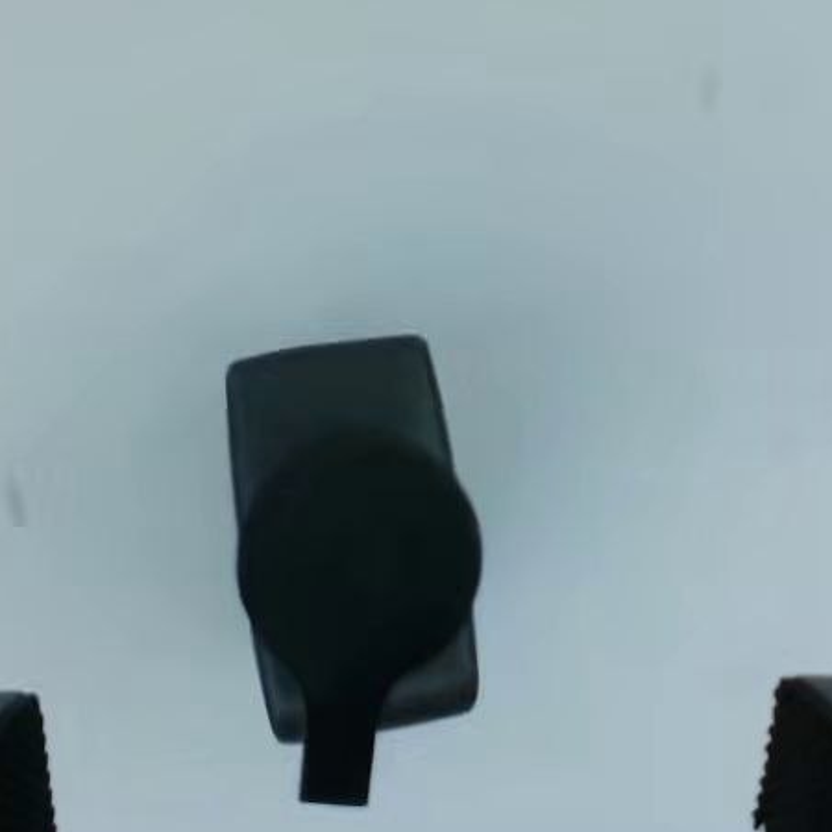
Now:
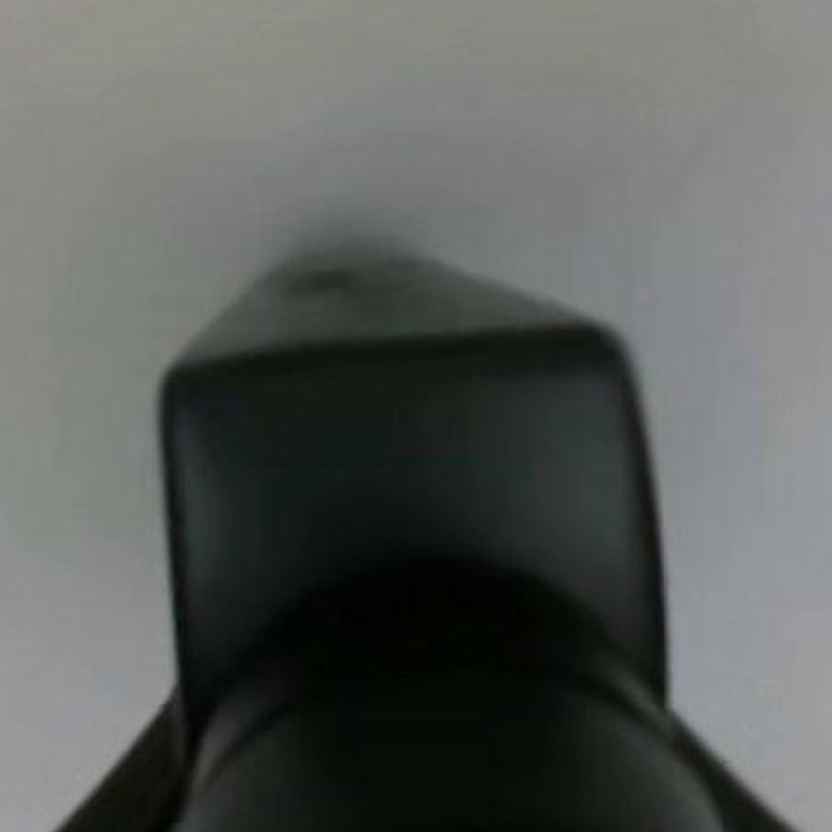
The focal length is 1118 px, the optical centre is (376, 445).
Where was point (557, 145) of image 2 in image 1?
[467, 320]
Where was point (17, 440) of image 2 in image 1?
[139, 508]
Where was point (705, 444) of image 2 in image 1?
[573, 500]
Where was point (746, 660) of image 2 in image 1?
[615, 646]
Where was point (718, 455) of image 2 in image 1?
[582, 507]
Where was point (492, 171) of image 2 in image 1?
[429, 336]
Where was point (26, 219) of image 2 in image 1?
[151, 371]
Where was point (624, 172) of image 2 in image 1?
[508, 335]
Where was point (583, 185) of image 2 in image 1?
[484, 343]
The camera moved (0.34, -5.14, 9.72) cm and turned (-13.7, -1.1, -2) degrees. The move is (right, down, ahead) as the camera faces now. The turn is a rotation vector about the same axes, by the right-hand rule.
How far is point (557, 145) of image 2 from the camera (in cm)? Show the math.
In image 1: (467, 320)
Lens distortion: small
Corrected for the turn = (467, 320) rotated by (13.7, 1.1, 2) degrees = (504, 40)
Parallax in y = 40 - 145 = -105 px
Pixels from centre = 40 - 445 = -405 px
Depth = (focal length · move down - pixels from centre · move ahead) / parallax = (1118 · (-5.14) - (-405) · 9.72) / (-105) = (-5746.52 - (-3936.6)) / (-105) = -1809.92 / (-105) = 17.2 cm
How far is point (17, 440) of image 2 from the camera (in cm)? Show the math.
In image 1: (139, 508)
Lens distortion: small
Corrected for the turn = (139, 508) rotated by (13.7, 1.1, 2) degrees = (160, 230)
Parallax in y = 230 - 440 = -210 px
Pixels from centre = 230 - 445 = -215 px
Depth = (focal length · move down - pixels from centre · move ahead) / parallax = (1118 · (-5.14) - (-215) · 9.72) / (-210) = (-5746.52 - (-2089.8)) / (-210) = -3656.72 / (-210) = 17.4 cm
